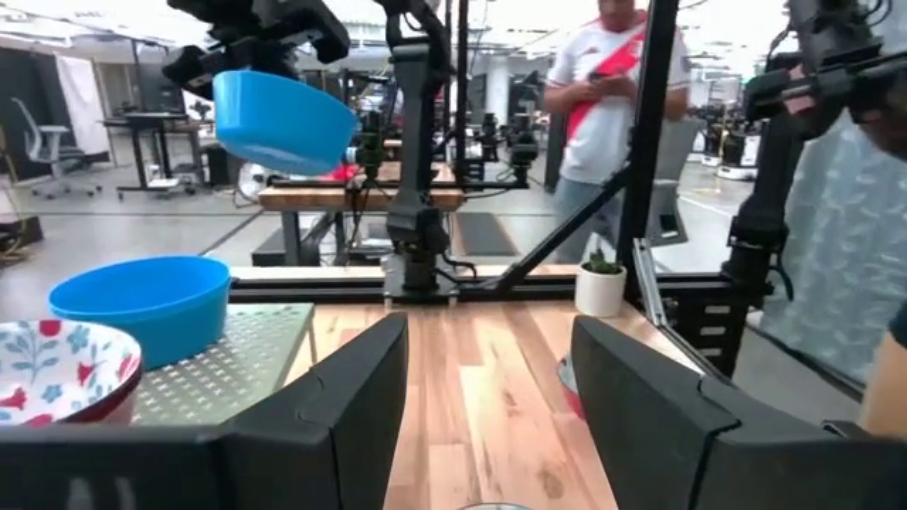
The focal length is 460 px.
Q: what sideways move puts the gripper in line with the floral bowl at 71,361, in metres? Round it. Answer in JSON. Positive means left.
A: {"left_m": 0.23}
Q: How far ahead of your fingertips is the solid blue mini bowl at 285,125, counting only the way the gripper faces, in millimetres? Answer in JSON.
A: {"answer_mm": 254}
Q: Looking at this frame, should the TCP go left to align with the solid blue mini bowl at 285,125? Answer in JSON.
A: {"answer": true}
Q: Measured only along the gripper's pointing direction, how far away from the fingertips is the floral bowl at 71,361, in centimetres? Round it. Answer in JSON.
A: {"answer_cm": 12}
